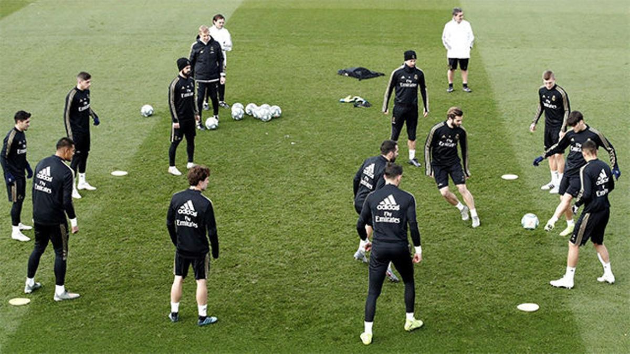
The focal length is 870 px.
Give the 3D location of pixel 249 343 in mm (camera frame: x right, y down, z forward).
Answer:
(-893, 2263, 11859)

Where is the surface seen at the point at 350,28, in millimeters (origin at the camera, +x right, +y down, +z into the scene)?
(1377, -5794, 34000)

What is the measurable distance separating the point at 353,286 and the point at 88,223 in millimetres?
5456

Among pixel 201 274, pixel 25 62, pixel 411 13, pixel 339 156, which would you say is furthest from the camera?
pixel 411 13

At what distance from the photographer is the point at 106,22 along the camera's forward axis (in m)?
34.8

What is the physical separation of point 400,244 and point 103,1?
100ft

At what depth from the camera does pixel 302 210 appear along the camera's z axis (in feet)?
54.6

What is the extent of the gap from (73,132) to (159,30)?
56.2ft

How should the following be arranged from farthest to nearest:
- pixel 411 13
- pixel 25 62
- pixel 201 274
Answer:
pixel 411 13, pixel 25 62, pixel 201 274

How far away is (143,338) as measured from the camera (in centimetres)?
1197

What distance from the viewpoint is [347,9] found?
123ft

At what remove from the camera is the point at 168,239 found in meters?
15.3

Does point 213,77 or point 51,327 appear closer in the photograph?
point 51,327

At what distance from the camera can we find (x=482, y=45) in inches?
1228

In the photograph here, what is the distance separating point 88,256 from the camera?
14617 millimetres

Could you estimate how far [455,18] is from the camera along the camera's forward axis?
82.8ft

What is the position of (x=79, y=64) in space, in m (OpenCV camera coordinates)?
(-7.75, -3.71, 28.73)

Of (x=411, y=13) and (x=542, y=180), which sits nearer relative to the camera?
(x=542, y=180)

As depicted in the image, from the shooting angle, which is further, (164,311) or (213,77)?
(213,77)

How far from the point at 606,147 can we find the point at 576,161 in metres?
0.68

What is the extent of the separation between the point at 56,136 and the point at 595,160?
523 inches

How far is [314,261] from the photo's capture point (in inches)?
568

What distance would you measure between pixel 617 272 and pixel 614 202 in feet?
11.0
